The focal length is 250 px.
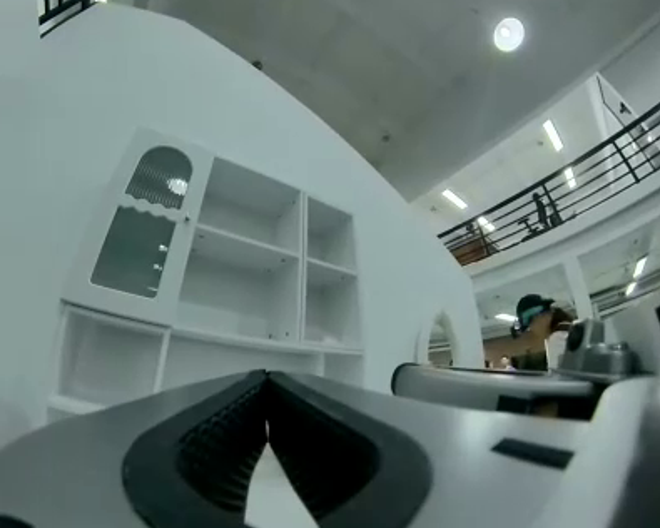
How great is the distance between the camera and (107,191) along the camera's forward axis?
20.87 inches

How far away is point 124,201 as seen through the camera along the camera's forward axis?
1.829 feet

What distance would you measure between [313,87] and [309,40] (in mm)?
916

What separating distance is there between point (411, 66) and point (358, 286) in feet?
17.277

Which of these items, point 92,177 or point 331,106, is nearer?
point 92,177

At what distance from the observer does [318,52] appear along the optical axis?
3.771 meters

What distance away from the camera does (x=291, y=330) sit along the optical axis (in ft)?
2.743

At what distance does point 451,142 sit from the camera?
5394 mm

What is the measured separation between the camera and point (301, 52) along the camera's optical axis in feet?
12.195

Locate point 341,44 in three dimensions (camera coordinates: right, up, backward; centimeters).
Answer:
(43.2, 391.0, -370.4)

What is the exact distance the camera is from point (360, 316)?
101.3cm

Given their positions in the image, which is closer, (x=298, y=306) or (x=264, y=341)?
(x=264, y=341)

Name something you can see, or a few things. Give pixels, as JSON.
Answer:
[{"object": "glass-fronted cabinet door", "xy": [144, 224]}]

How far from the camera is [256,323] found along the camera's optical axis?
963mm

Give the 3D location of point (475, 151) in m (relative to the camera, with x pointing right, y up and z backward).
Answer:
(3.381, 2.433, -5.301)

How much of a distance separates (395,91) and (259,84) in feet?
13.446

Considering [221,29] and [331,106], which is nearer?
[221,29]

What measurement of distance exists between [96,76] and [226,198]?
1.158 m
